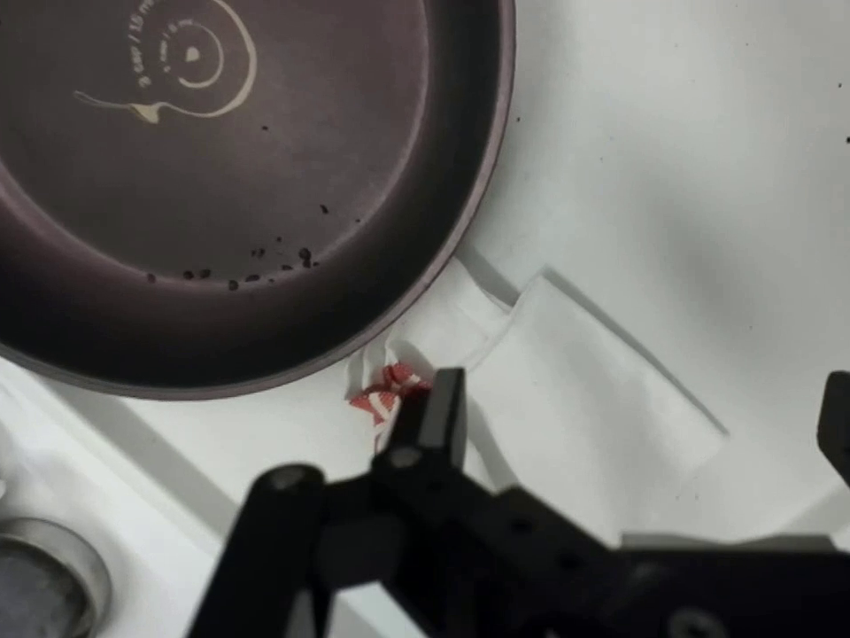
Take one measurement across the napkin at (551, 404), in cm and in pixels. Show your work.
Real size ≈ 13.3 cm
Edges: (487, 349), (662, 498)
Apparent size = √((662 - 487)² + (498 - 349)²) = 230 px
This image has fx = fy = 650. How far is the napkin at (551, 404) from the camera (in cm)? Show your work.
Distance = focal length · real size / apparent size = 650 · 13.3 / 230 = 37.6 cm
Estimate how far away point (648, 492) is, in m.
0.369
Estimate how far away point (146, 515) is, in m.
0.385
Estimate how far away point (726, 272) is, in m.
0.337
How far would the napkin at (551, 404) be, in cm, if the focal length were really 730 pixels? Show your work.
Distance = focal length · real size / apparent size = 730 · 13.3 / 230 = 42.2 cm
